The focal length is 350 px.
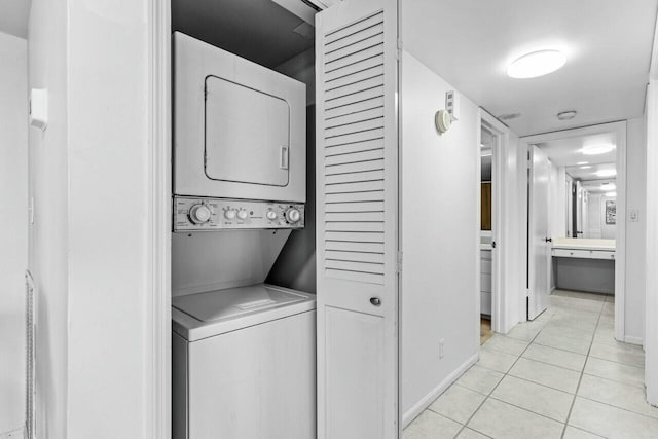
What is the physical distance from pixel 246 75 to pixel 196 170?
431 millimetres

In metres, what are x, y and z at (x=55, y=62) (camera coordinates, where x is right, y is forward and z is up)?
(-0.80, 1.01, 0.46)

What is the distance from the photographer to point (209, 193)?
4.01 feet

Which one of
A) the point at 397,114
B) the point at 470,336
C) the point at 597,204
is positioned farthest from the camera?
the point at 597,204

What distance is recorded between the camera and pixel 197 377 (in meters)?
1.08

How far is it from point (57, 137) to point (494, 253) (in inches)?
145

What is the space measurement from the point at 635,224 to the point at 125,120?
4.34 meters

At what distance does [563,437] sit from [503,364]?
0.97m

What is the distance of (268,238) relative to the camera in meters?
1.66

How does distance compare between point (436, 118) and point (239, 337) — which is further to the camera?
point (436, 118)

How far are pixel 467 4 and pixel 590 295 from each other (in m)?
5.55

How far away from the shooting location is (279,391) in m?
1.31

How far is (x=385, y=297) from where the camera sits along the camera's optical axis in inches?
46.4

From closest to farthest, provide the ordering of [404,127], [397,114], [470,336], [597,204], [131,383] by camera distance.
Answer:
[131,383] → [397,114] → [404,127] → [470,336] → [597,204]

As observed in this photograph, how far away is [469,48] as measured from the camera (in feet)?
6.68

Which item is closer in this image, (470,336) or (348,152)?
(348,152)

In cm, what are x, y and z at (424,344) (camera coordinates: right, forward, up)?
(62, 225, -81)

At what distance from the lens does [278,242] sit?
1.69 m

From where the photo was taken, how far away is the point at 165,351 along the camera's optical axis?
94 centimetres

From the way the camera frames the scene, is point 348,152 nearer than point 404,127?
Yes

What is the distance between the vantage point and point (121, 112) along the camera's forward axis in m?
0.90

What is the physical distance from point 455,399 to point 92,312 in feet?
7.64

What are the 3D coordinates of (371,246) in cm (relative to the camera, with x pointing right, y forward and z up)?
(15, 122, -9)
